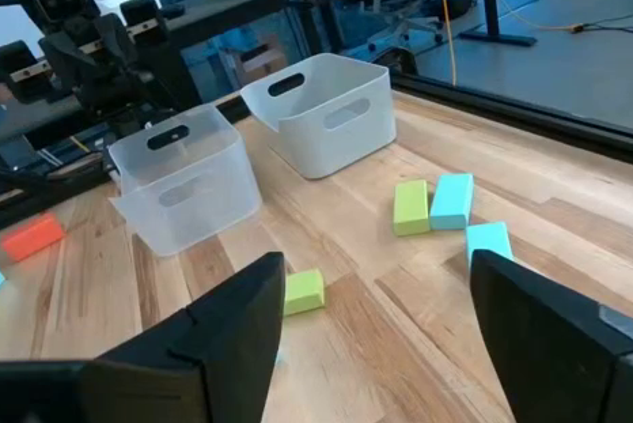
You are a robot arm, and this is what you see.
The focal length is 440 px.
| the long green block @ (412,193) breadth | 2.9 cm |
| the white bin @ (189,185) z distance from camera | 42.6 cm |
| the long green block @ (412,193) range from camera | 39.7 cm |
